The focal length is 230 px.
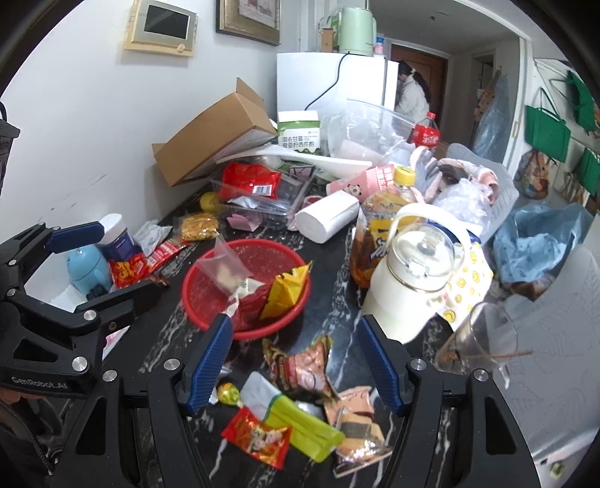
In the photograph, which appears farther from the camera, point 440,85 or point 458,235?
point 440,85

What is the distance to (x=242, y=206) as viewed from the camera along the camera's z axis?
0.500m

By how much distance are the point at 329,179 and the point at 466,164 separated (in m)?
0.403

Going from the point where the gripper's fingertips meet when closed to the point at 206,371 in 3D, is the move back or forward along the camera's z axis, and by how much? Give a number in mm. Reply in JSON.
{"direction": "back", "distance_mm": 50}

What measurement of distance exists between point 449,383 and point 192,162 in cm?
49.9

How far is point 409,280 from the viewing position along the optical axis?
21.9cm

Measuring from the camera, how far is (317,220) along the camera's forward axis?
42.9 cm

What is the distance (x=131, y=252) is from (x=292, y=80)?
2.888ft

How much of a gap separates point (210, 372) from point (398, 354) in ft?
0.254

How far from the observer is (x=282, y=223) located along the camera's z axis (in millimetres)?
479

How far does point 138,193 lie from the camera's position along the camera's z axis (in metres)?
0.447

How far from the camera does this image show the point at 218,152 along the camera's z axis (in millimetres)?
419

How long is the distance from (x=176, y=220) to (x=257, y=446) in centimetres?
48.6

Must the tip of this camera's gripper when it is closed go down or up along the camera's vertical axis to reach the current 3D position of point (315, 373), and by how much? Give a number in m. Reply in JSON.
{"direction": "down", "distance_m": 0.087}

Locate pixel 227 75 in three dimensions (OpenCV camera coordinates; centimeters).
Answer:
(-23.4, -62.8, 59.7)

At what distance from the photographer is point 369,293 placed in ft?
0.957

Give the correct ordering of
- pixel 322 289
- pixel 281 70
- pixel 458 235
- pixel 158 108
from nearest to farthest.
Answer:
pixel 458 235 → pixel 322 289 → pixel 158 108 → pixel 281 70

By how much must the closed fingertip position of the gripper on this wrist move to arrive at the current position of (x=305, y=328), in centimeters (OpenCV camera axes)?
(1.4, 6.7, 19.2)

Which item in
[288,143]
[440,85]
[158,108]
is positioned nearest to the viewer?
[158,108]

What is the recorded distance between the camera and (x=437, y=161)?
539 millimetres

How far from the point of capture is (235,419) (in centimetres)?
21.1

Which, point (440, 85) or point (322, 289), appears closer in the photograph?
point (322, 289)

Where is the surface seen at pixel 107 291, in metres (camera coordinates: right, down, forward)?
(-0.349, 0.065, 0.320)

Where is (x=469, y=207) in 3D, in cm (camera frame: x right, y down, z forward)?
(37.5, -10.7, 38.7)

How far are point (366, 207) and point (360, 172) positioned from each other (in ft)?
0.777

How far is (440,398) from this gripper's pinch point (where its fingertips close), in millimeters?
89

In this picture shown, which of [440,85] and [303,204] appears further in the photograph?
[440,85]
